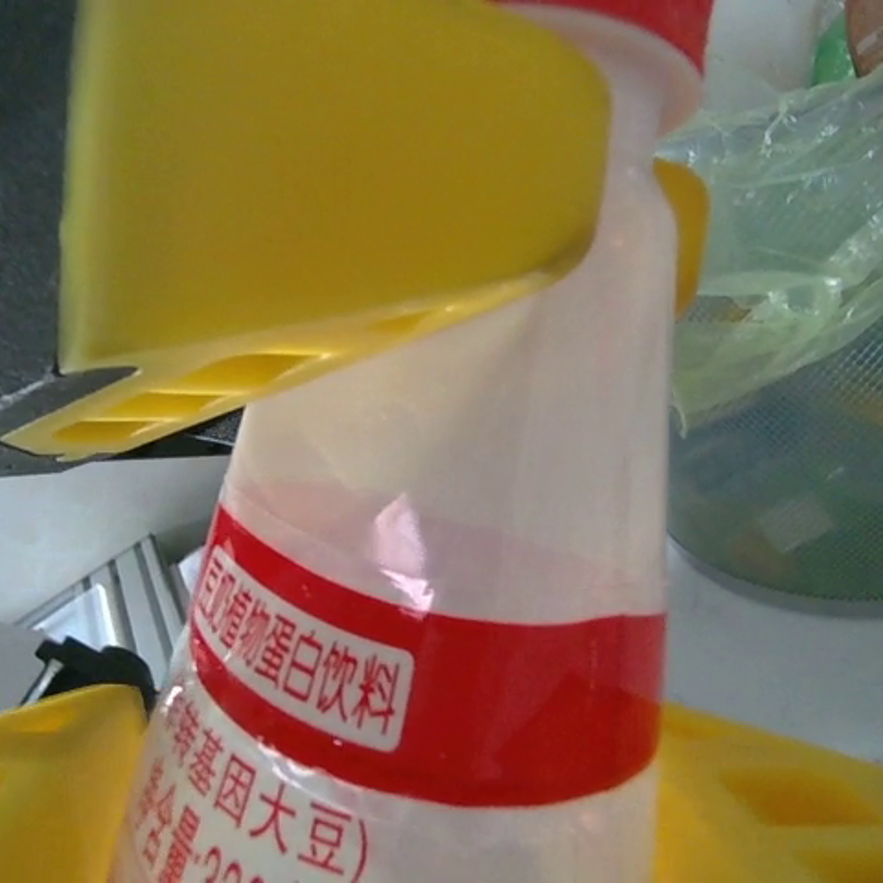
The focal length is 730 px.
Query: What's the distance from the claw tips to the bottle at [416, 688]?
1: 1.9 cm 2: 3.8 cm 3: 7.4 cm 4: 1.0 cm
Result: 2
